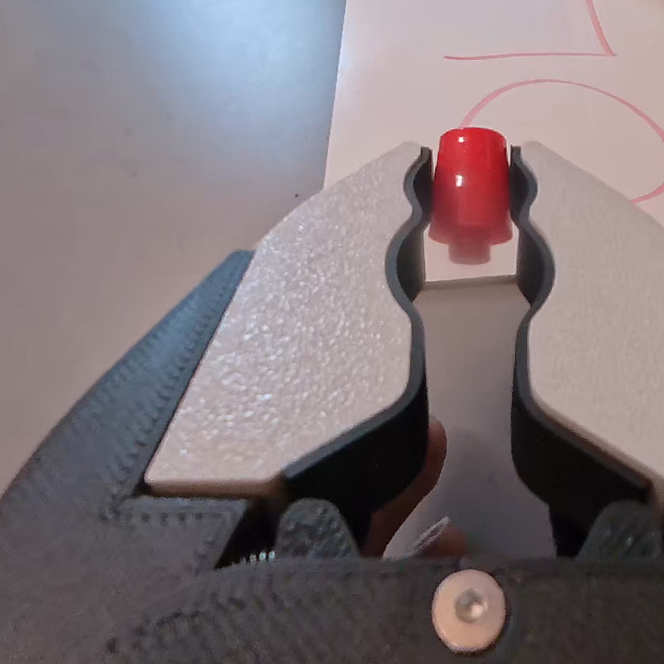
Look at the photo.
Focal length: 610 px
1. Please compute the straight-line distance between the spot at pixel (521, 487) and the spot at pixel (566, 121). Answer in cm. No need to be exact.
13
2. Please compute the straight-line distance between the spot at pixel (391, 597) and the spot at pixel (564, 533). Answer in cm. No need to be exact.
11
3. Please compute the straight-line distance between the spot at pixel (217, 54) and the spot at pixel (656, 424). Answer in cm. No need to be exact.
25
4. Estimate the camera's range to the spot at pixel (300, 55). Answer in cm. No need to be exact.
25
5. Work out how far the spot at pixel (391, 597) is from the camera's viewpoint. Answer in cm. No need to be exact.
6
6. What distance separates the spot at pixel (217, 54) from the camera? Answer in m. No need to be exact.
0.26
